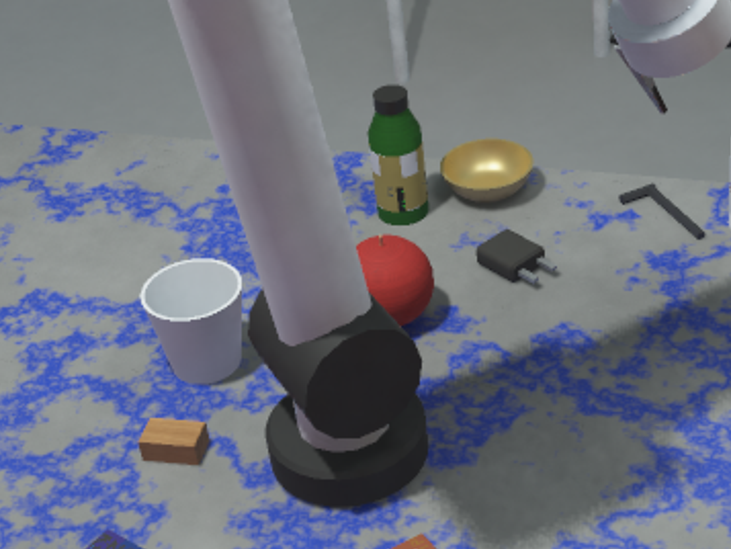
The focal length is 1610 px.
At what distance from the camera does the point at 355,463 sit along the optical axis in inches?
45.69

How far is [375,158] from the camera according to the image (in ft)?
4.680

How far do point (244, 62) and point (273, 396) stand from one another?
0.389 meters

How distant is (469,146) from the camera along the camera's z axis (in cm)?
150.4

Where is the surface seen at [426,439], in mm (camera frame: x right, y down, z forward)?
(46, 123, 1203)

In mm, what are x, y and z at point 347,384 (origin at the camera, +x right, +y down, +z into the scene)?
(-13, 76, 1115)

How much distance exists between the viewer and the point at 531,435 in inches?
47.90

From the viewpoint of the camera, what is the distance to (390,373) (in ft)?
3.704

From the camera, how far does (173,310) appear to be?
4.349 ft

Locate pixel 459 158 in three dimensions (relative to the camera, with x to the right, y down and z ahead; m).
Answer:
(0.087, -0.107, 1.501)

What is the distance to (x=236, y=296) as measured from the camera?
1.272m

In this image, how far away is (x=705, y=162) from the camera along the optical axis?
8.984 feet

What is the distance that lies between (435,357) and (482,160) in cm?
27.3

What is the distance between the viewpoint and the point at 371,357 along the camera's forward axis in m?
1.113
